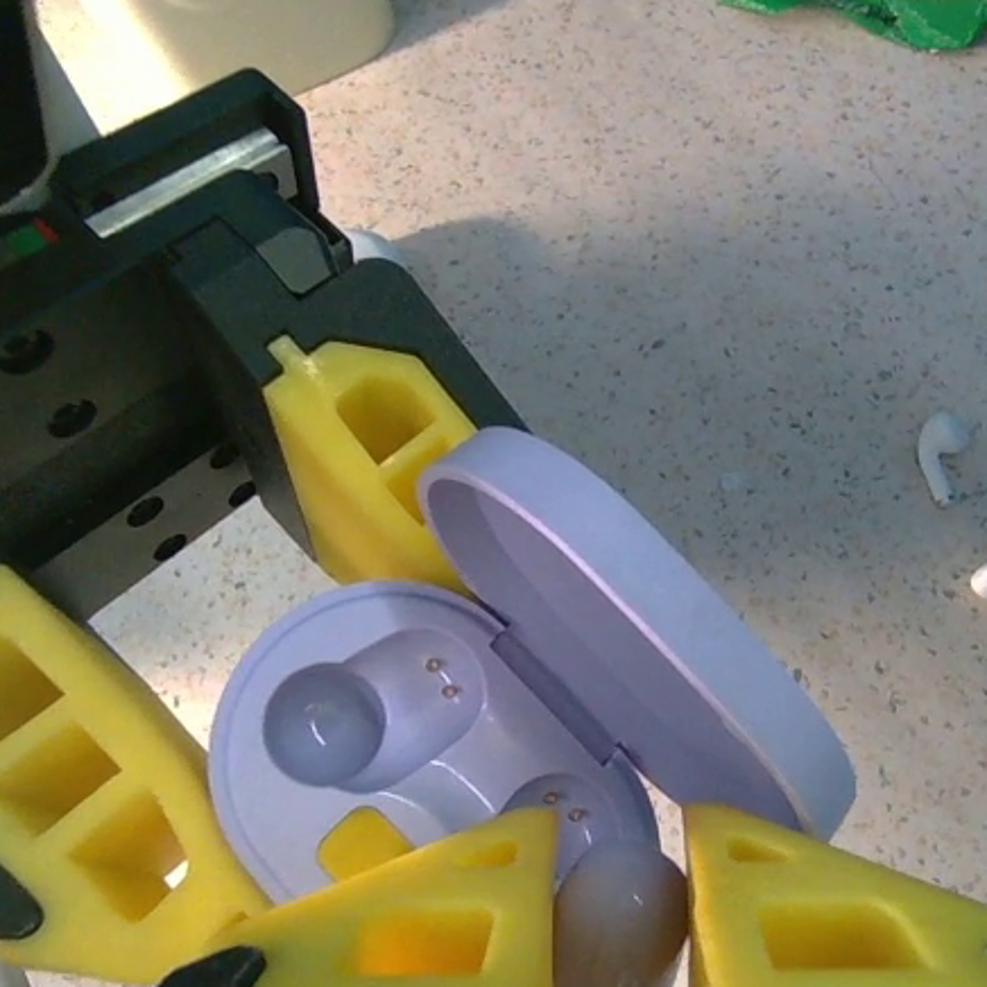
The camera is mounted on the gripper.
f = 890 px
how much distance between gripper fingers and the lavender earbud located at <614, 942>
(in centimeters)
1.0cm
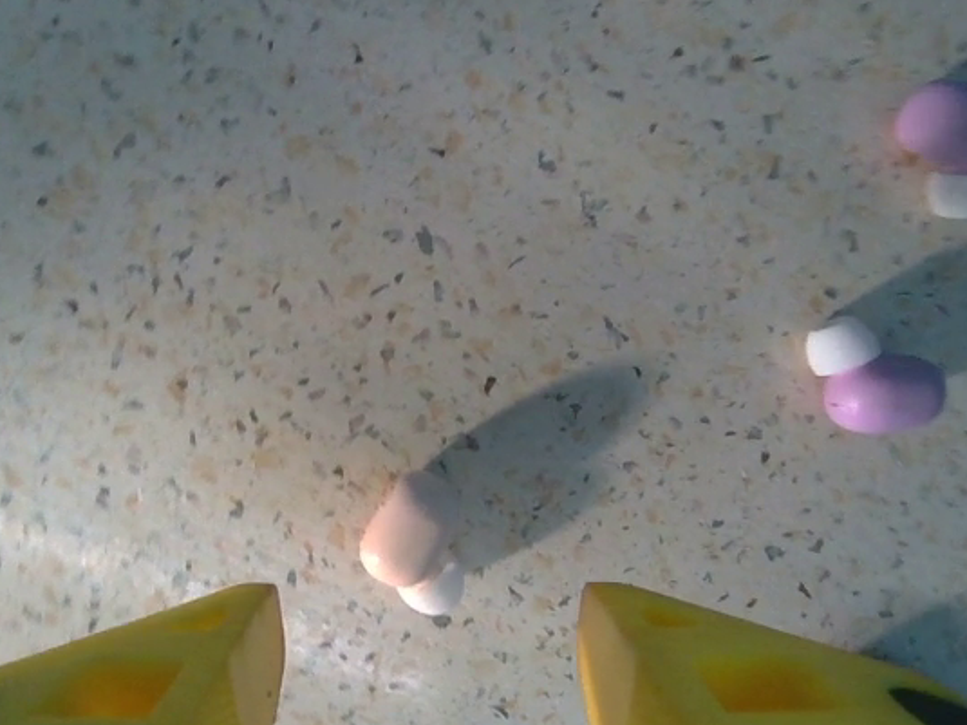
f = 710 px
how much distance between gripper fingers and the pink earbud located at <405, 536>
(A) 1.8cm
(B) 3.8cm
B
